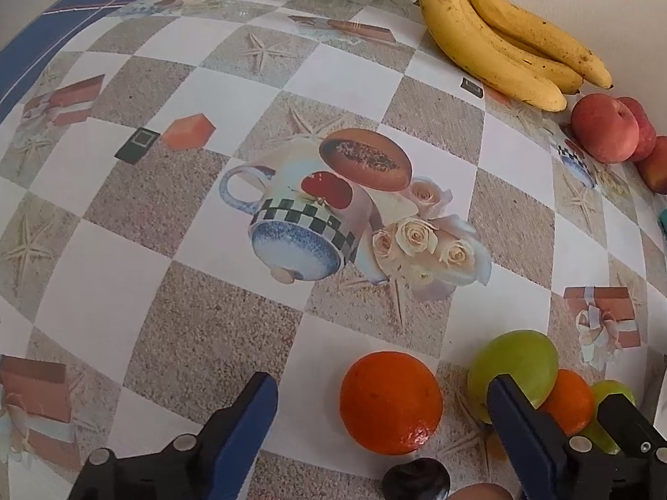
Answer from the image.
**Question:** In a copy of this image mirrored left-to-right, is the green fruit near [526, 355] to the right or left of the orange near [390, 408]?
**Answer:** left

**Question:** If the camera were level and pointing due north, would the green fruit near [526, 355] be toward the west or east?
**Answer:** east

